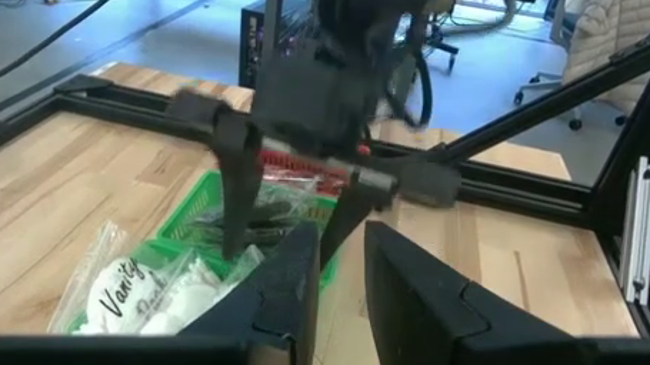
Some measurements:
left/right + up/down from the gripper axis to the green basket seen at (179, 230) The alignment correction needed for the green basket seen at (179, 230) in the gripper's frame is 4.8 in to the left and 5.6 in down.
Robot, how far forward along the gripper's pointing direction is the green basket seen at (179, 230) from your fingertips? Projected onto the approach axis, the distance from the fingertips to the green basket seen at (179, 230) comes to 10.5 in.
